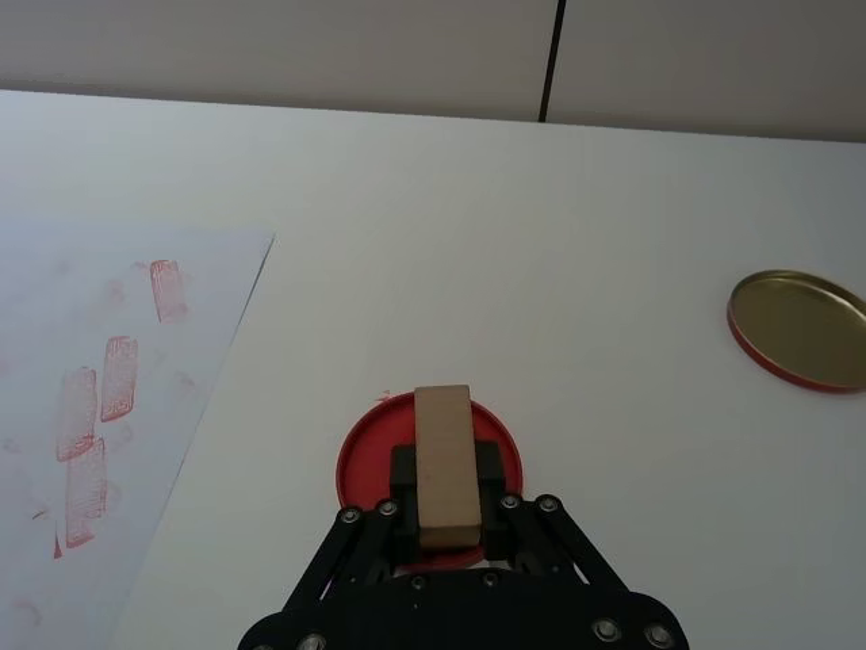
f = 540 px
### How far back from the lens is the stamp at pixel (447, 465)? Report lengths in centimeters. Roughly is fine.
Its depth is about 16 centimeters.

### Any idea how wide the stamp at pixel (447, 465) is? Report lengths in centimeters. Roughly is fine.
roughly 2 centimeters

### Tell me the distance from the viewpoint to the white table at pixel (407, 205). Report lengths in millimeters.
That's 279 millimeters.

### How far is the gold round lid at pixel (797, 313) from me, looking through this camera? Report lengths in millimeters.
It's about 232 millimeters away.

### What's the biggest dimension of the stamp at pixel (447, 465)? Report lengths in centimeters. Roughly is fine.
I'd put the stamp at pixel (447, 465) at 5 centimeters.

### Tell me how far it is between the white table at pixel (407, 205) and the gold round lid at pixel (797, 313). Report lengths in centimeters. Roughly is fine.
Roughly 19 centimeters in a straight line.

